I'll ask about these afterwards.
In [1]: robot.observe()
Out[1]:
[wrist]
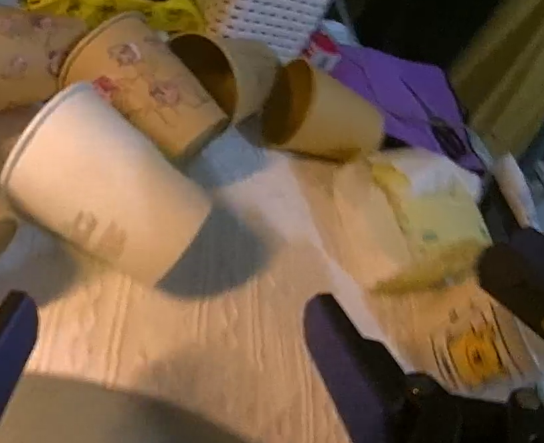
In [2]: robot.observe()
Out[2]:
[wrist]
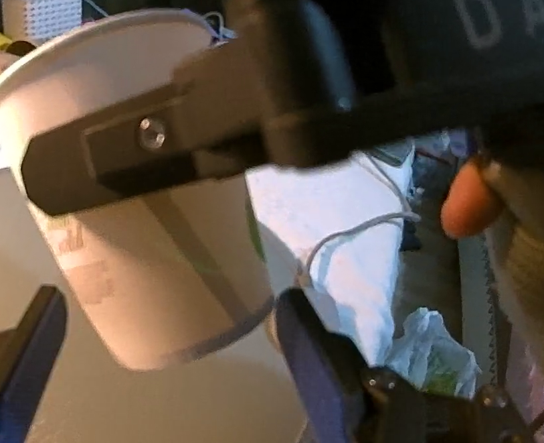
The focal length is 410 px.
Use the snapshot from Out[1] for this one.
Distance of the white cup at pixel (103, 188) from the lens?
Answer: 15cm
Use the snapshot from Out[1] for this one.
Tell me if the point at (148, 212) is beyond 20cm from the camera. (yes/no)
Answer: no
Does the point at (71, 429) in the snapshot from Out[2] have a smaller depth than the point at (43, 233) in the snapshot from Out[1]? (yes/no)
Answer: yes
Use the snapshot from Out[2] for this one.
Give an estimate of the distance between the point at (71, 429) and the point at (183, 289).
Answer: 12cm
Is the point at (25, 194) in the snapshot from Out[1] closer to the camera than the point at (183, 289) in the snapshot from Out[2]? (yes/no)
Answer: no
